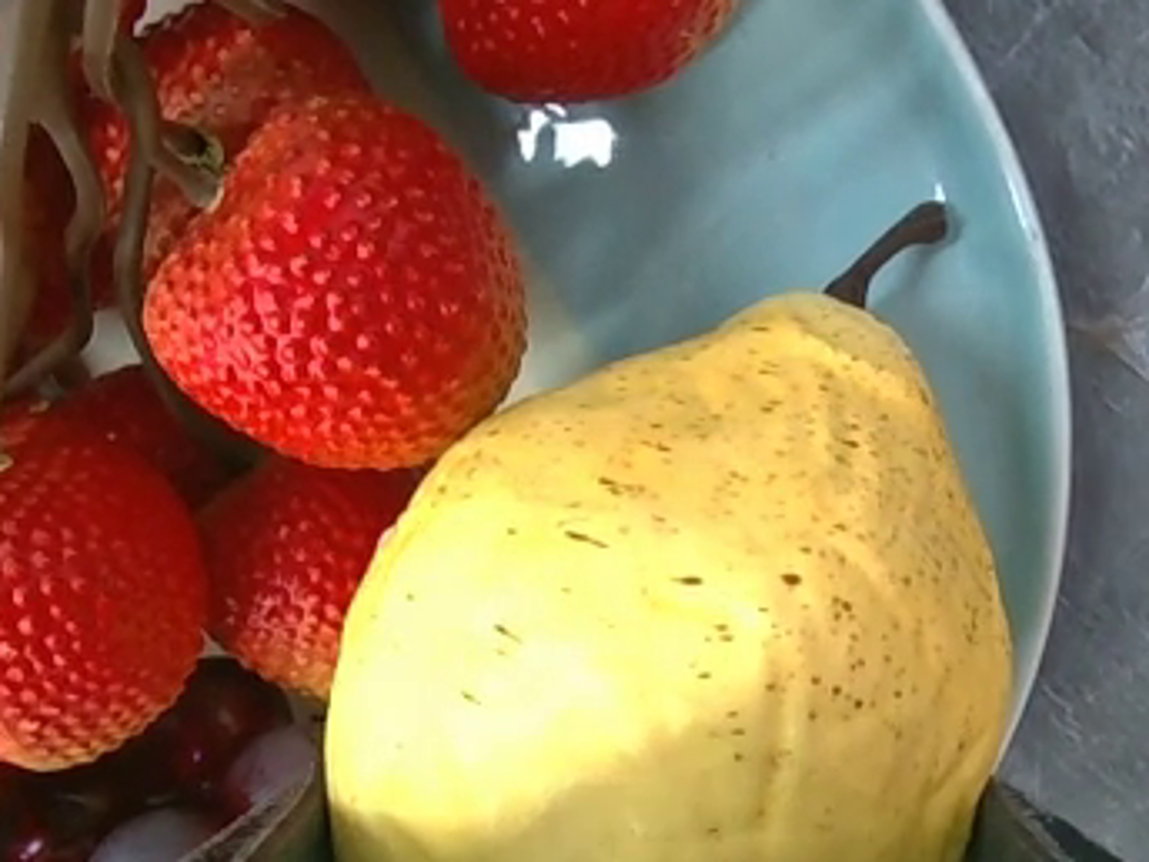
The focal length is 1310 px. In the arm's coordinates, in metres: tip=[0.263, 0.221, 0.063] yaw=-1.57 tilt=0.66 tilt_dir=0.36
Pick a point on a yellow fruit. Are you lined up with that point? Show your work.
Yellow fruit: at (679, 696)
Going straight down, the gripper lands at: (655, 813)
Gap right in the image ≈ 0.010 m
Gap up in the image ≈ 0.022 m
Image right, in the arm's axes = (cos(yaw), sin(yaw)) = (cos(-1.57), sin(-1.57)) = (0.001, -1.000)
Image up, in the arm's axes = (-sin(yaw), cos(yaw)) = (1.000, 0.001)
Move = gap right * image right + gap up * image up = 0.010 * (0.001, -1.000) + 0.022 * (1.000, 0.001) = (0.022, -0.010) m
Target = tip + move = (0.263, 0.221) + (0.022, -0.010) = (0.285, 0.211) m
Length of the move = sqrt(0.022^2 + (-0.010)^2) = 0.024 m
Lined up (within 0.02 m)? 0.024 >= 0.02, so no
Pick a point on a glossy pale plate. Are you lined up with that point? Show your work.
Glossy pale plate: at (846, 128)
Going straight down, the gripper lands at: (655, 813)
Gap right in the image ≈ 0.015 m
Gap up in the image ≈ 0.077 m
Image right, in the arm's axes = (cos(yaw), sin(yaw)) = (cos(-1.57), sin(-1.57)) = (0.001, -1.000)
Image up, in the arm's axes = (-sin(yaw), cos(yaw)) = (1.000, 0.001)
Move = gap right * image right + gap up * image up = 0.015 * (0.001, -1.000) + 0.077 * (1.000, 0.001) = (0.077, -0.015) m
Target = tip + move = (0.263, 0.221) + (0.077, -0.015) = (0.340, 0.206) m
Length of the move = sqrt(0.077^2 + (-0.015)^2) = 0.078 m
Lined up (within 0.02 m)? 0.078 >= 0.02, so no
